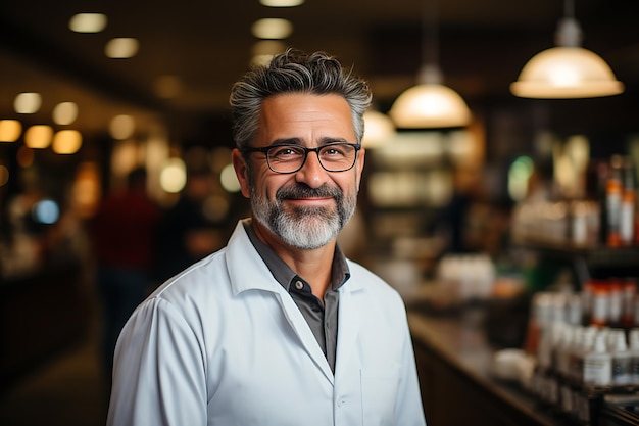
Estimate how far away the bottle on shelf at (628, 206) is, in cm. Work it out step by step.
Opposite edges: (627, 157), (627, 245)
Actual span ≈ 39.7 cm
Span in the image = 245 − 157 = 88 px
Focal length ≈ 810 px
Distance from the camera = focal length × actual span / span in the image = 810 × 39.7 / 88 = 365.4 cm
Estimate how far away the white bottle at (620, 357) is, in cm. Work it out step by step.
Opposite edges: (620, 330), (621, 385)
Actual span ≈ 18.5 cm
Span in the image = √((621 − 620)² + (385 − 330)²) = 55 px
Distance from the camera = focal length × actual span / span in the image = 810 × 18.5 / 55 = 272.5 cm
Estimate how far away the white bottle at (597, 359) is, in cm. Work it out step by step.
Opposite edges: (600, 332), (598, 385)
Actual span ≈ 17.9 cm
Span in the image = √((600 − 598)² + (385 − 332)²) = 53 px
Distance from the camera = focal length × actual span / span in the image = 810 × 17.9 / 53 = 273.6 cm
